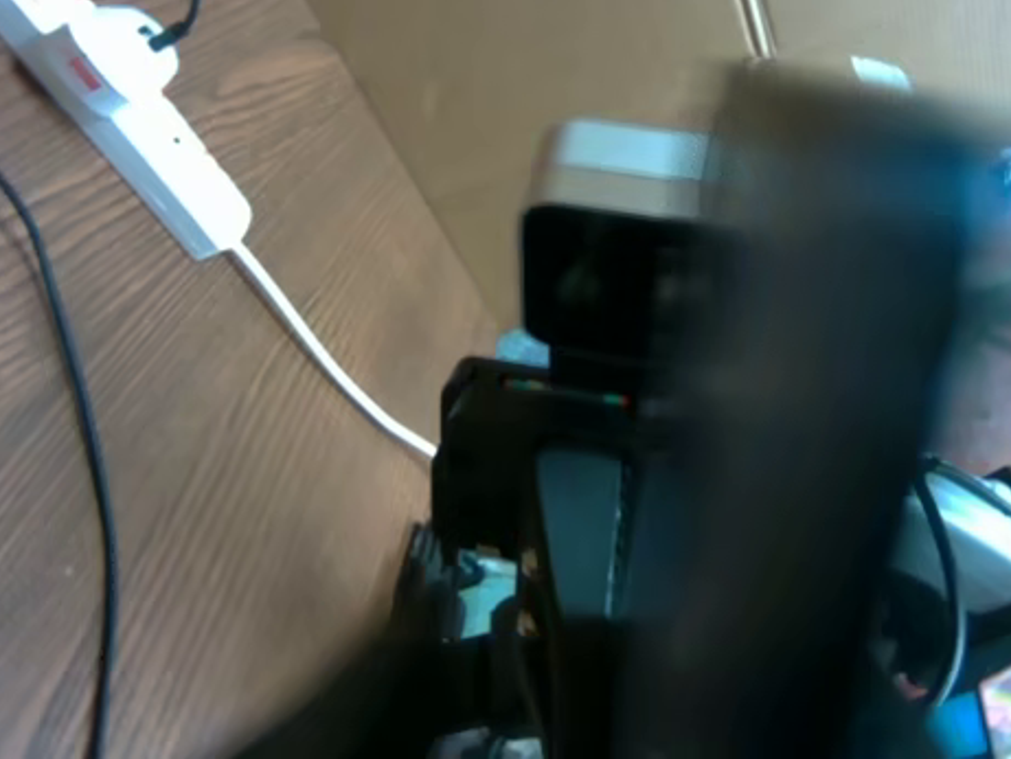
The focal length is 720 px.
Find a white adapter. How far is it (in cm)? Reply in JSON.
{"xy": [77, 42], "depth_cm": 38.6}
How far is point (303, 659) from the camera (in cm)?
46.2
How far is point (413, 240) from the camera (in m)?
0.821
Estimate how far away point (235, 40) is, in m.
0.612
